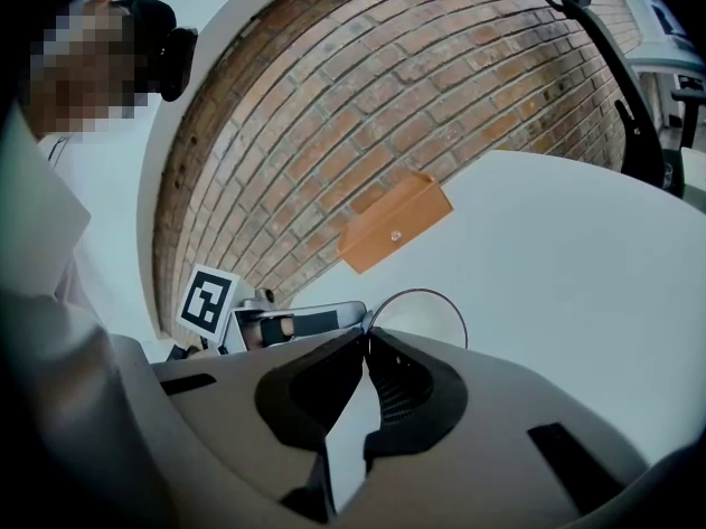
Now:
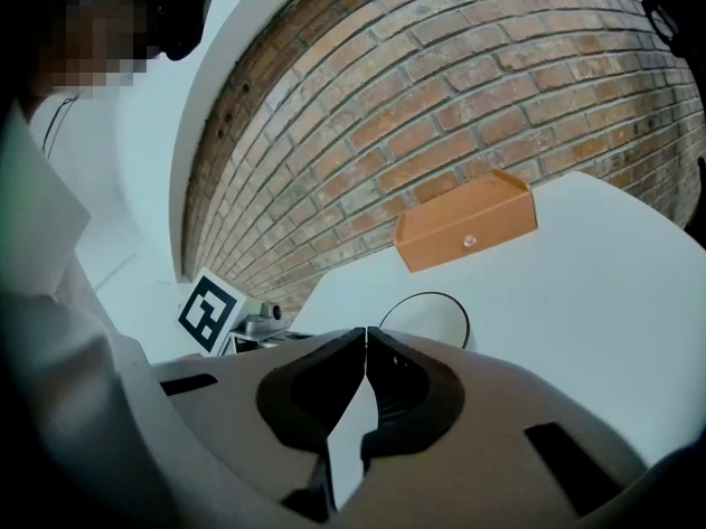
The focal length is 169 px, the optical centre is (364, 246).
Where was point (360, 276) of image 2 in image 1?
[323, 290]
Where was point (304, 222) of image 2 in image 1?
[265, 252]
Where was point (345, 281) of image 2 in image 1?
[311, 297]
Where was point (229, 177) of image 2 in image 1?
[191, 223]
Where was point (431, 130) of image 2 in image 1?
[352, 151]
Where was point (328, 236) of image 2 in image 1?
[288, 261]
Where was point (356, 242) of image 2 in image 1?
[314, 260]
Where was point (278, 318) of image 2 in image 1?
moved
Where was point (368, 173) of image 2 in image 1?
[309, 199]
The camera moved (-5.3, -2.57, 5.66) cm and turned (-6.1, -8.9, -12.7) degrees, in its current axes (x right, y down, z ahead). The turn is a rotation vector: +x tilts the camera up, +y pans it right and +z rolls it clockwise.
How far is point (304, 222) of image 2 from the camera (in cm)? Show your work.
Same point in image 1: (265, 252)
Lens distortion: too large to triangulate
Estimated depth ≈ 51.0 cm
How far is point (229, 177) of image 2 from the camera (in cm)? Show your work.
Same point in image 1: (191, 223)
Lens distortion: too large to triangulate
Estimated depth ≈ 49.6 cm
